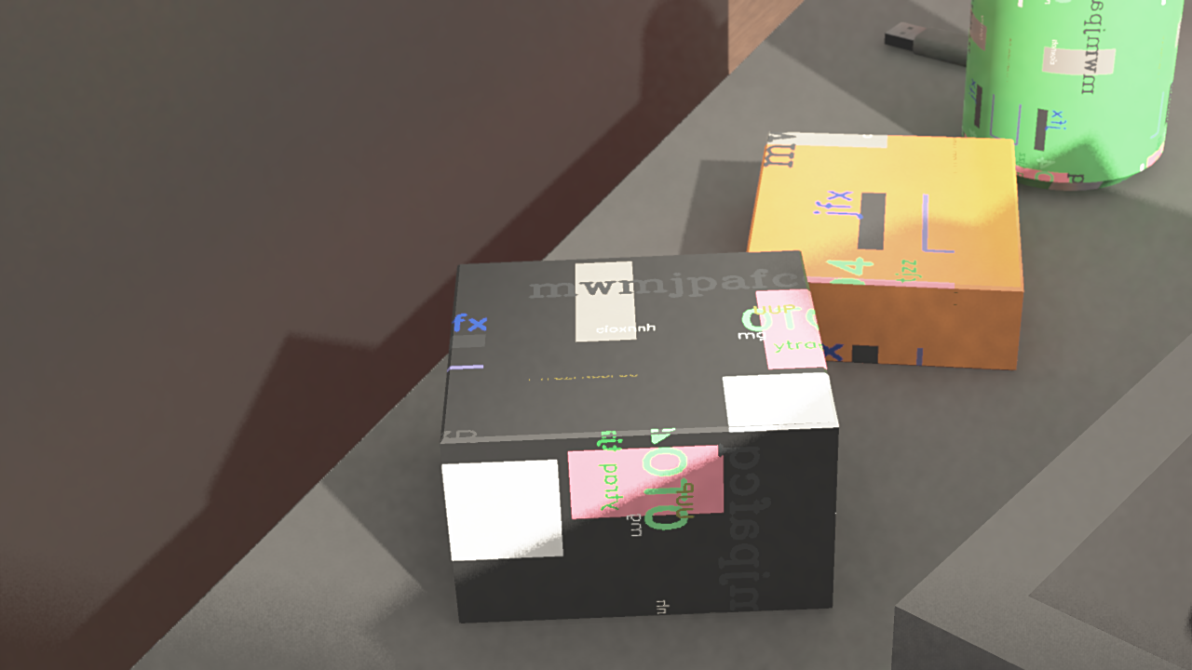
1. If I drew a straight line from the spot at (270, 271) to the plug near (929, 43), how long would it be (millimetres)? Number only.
250
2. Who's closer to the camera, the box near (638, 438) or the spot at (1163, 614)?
spot at (1163, 614)
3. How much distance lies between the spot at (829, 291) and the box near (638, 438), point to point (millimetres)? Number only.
116
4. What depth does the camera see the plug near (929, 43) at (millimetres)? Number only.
656
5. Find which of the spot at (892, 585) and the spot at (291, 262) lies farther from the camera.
spot at (291, 262)
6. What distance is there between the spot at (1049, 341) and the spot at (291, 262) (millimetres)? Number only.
230
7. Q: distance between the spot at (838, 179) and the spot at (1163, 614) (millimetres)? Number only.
264
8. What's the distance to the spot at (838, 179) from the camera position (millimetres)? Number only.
533
